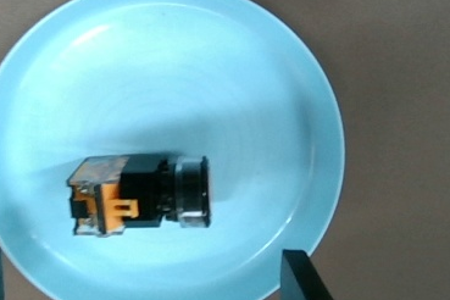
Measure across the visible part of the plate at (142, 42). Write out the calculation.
Physical size ~ 18.5 cm
Edges: (30, 282), (286, 26)
Size in pixels = sqrt((286 - 30)**2 + (282 - 26)**2) = 362 px
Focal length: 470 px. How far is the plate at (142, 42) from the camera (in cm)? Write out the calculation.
Distance = focal length * physical size / size in pixels = 470 * 18.5 / 362 = 24.0 cm
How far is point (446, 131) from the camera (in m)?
0.26
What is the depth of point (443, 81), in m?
0.25
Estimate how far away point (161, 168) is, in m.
0.23
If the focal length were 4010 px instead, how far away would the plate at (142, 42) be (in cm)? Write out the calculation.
Distance = focal length * physical size / size in pixels = 4010 * 18.5 / 362 = 204.9 cm
